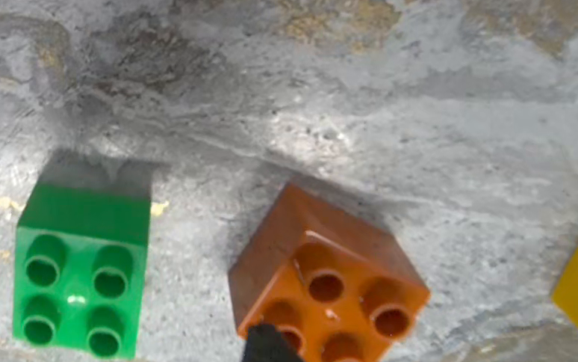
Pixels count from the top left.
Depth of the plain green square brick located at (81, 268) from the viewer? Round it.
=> 11 cm
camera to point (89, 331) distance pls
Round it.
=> 12 cm
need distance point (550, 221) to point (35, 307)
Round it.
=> 13 cm
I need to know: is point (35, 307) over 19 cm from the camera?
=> no
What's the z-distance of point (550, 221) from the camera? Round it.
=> 16 cm
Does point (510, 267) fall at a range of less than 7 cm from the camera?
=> no
